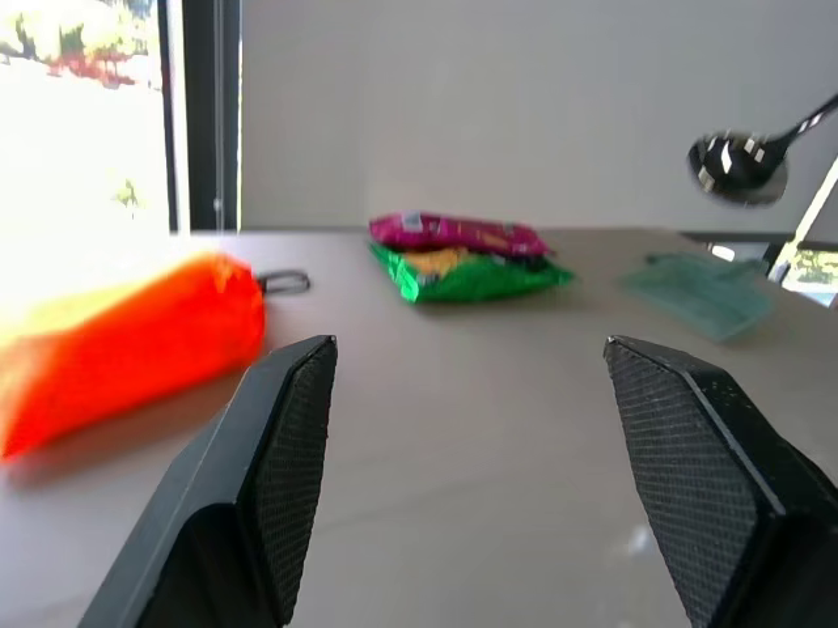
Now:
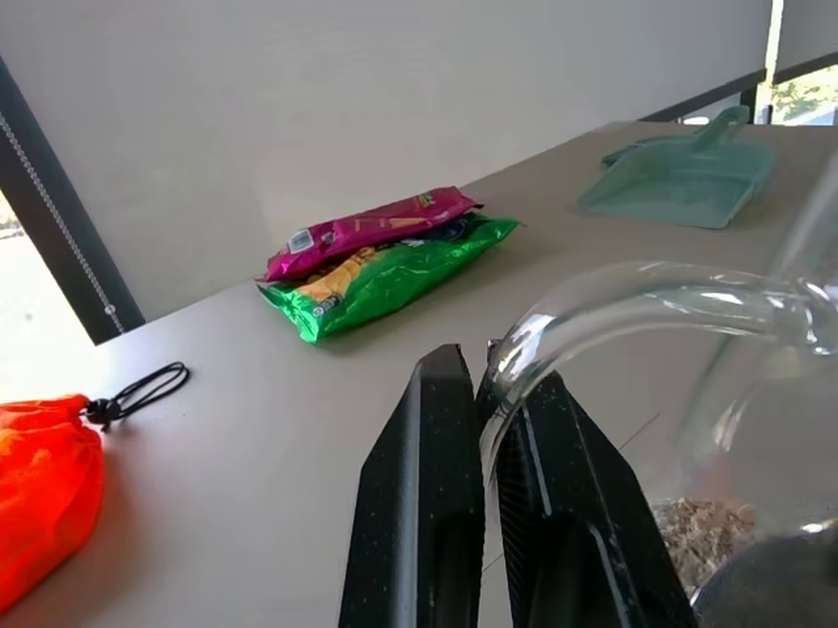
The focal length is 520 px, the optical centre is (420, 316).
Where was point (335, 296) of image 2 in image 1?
[436, 274]
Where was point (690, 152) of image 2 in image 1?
[714, 278]
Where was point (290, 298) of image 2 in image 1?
[395, 262]
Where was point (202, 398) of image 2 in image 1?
[322, 305]
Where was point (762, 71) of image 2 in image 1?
[792, 234]
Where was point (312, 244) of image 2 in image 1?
[421, 228]
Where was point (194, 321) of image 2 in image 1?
[306, 246]
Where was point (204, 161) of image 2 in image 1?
[345, 124]
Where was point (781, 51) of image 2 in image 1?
[814, 225]
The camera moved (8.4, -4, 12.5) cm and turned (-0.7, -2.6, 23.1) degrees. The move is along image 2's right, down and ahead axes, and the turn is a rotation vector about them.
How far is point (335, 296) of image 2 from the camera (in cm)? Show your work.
Match in image 1: (436, 274)
Lens distortion: small
With the camera's turn undone = (436, 274) rotated by (0.7, 2.6, -23.1) degrees = (440, 260)
Shift in x = 440 - 335 = 105 px
Pixels from centre = 440 - 420 = 20 px
Depth = (focal length * move right - pixels from centre * move ahead) / shift = (520 * 8.4 - 20 * 12.5) / 105 = (4368 - 250) / 105 = 4118 / 105 = 39.2 cm
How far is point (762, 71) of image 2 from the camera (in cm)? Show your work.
Match in image 1: (792, 234)
Lens distortion: small
With the camera's turn undone = (792, 234) rotated by (0.7, 2.6, -23.1) degrees = (763, 76)
Shift in y = 76 - 71 = 5 px, too small to triangulate
Depth ~ 120.8 cm
